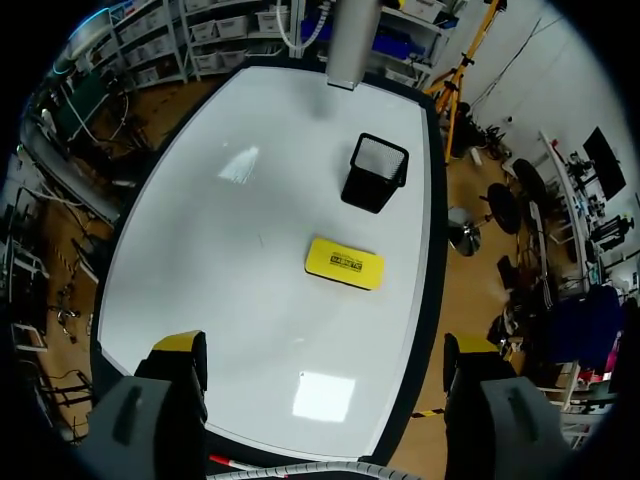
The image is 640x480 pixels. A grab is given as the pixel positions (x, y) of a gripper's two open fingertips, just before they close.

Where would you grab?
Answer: [[337, 290], [349, 245]]

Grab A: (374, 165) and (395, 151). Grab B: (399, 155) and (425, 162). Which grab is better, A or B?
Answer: A

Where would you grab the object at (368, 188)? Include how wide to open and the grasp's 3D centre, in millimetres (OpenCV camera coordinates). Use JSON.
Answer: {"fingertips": [[345, 164], [401, 189]], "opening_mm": 90, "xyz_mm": [72, -100, 291]}

